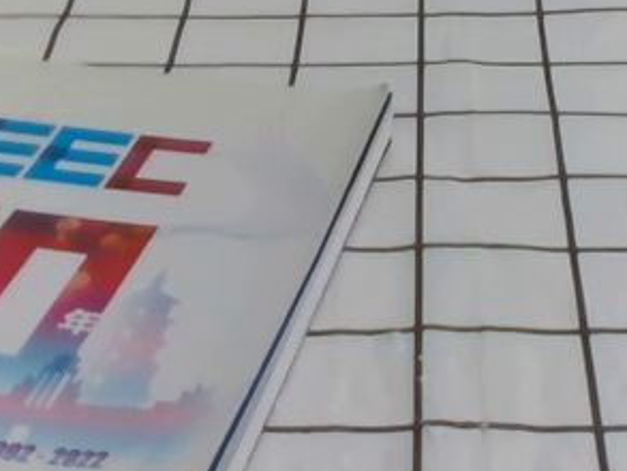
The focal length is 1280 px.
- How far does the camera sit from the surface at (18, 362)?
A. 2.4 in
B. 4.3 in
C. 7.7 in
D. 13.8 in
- D
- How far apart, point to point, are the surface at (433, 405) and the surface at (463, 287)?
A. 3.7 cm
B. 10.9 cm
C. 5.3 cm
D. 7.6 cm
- C
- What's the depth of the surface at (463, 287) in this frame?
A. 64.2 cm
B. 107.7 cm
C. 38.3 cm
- C
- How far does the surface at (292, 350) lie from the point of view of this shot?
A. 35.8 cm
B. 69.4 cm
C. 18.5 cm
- A
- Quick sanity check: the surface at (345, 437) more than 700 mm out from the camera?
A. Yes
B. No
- B
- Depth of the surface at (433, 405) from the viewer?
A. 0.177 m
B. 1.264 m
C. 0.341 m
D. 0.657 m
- C
